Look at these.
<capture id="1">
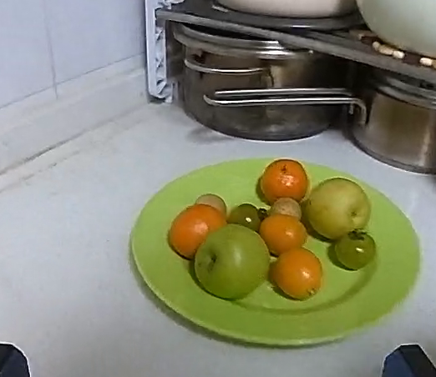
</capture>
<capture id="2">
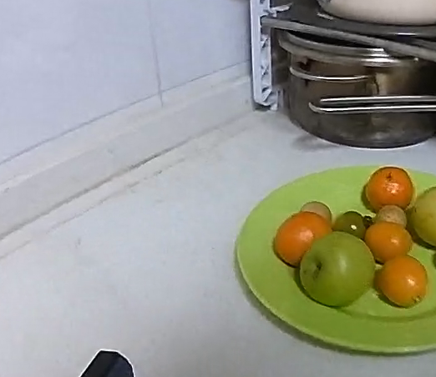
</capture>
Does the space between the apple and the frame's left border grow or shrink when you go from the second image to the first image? shrink
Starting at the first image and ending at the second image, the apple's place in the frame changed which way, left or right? right
